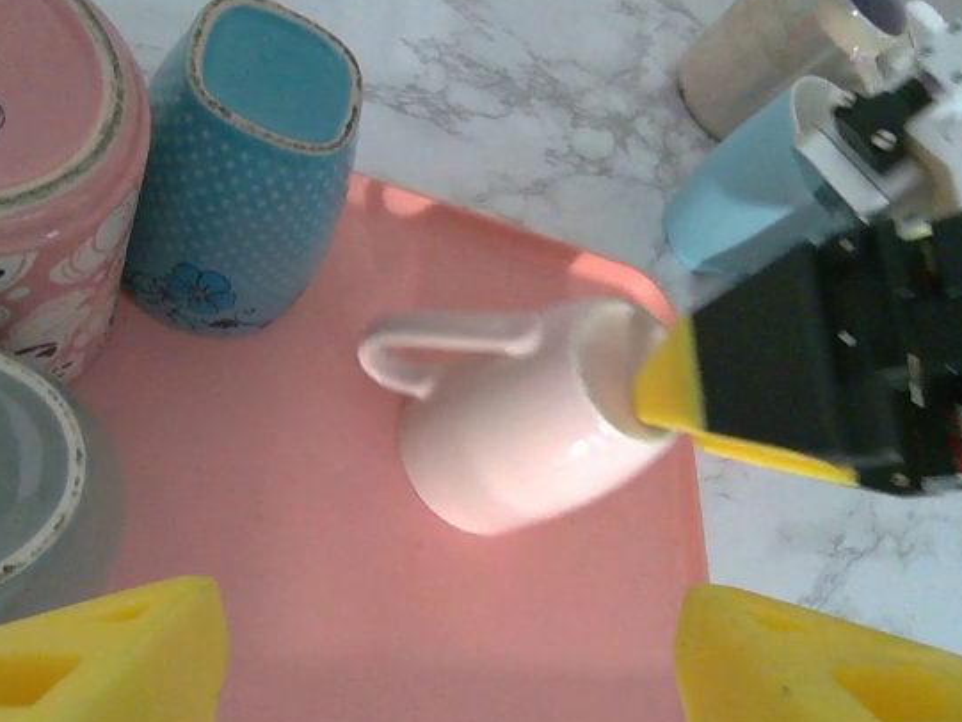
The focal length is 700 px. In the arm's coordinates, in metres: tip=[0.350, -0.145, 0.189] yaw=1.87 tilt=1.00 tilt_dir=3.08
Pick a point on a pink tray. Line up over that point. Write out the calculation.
Pink tray: pixel (431, 678)
Where the gripper would land: (206, 654)
Error right in the image ≈ 0.087 m
Error up in the image ≈ -0.005 m
Image right, in the arm's axes = (cos(yaw), sin(yaw)) = (cos(1.87), sin(1.87)) = (-0.295, 0.956)
Image up, in the arm's axes = (-sin(yaw), cos(yaw)) = (-0.956, -0.295)
Move = error right × image right + error up × image up = 0.087 × (-0.295, 0.956) + (-0.005) × (-0.956, -0.295) = (-0.021, 0.085) m
Target = tip + move = (0.350, -0.145) + (-0.021, 0.085) = (0.329, -0.060) m
Distance to move = √((-0.021)² + 0.085²) = 0.088 m
Lined up before moving (within 0.02 m)? 0.088 ≥ 0.02, so no
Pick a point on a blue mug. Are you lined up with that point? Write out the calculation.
Blue mug: pixel (256, 93)
Where the gripper would land: (206, 654)
Error right in the image ≈ -0.027 m (measured parallel to the ground, though from here the point appears right of the landing spot)
Error up in the image ≈ 0.143 m
Image right, in the arm's axes = (cos(yaw), sin(yaw)) = (cos(1.87), sin(1.87)) = (-0.295, 0.956)
Image up, in the arm's axes = (-sin(yaw), cos(yaw)) = (-0.956, -0.295)
Move = error right × image right + error up × image up = -0.027 × (-0.295, 0.956) + 0.143 × (-0.956, -0.295) = (-0.129, -0.068) m
Target = tip + move = (0.350, -0.145) + (-0.129, -0.068) = (0.221, -0.213) m
Distance to move = √((-0.129)² + (-0.068)²) = 0.146 m
Lined up (within 0.02 m)? 0.146 ≥ 0.02, so no
